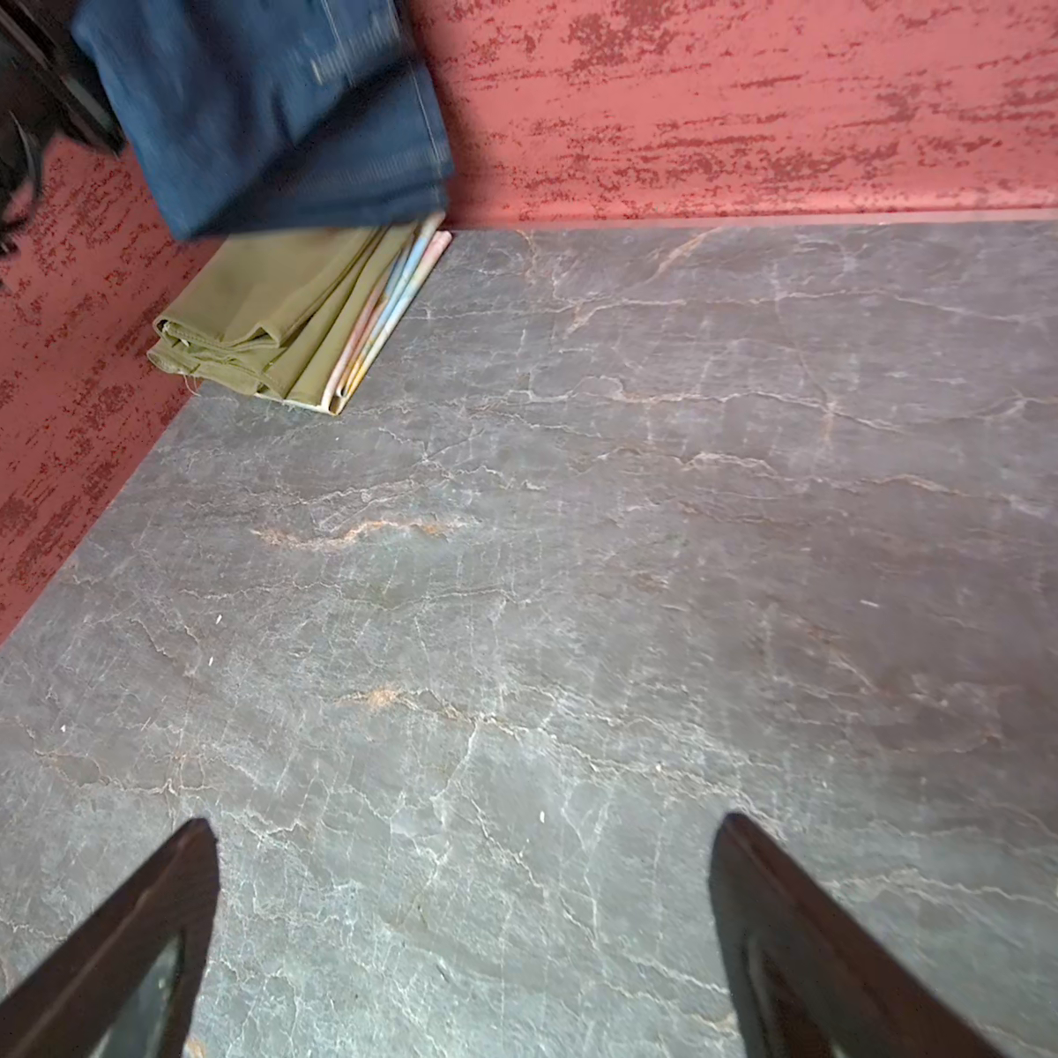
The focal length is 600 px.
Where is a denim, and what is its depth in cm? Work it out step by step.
Position in the image: (274, 100)
Endpoints: (120, 120), (436, 98)
Size in the image = √((436 − 120)² + (120 − 98)²) = 317 px
Physical size ≈ 20.7 cm
Distance = focal length × physical size ÷ size in the image = 600 × 20.7 ÷ 317 = 39.2 cm
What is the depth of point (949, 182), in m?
0.327
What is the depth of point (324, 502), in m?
0.429
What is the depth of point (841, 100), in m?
0.323
